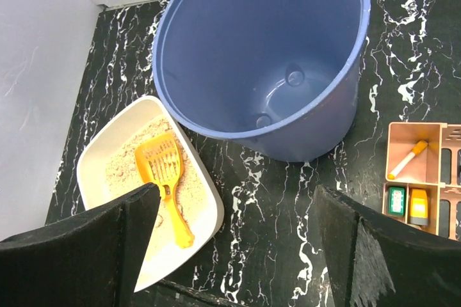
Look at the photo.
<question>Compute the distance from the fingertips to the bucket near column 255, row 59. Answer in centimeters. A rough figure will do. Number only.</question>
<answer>40</answer>
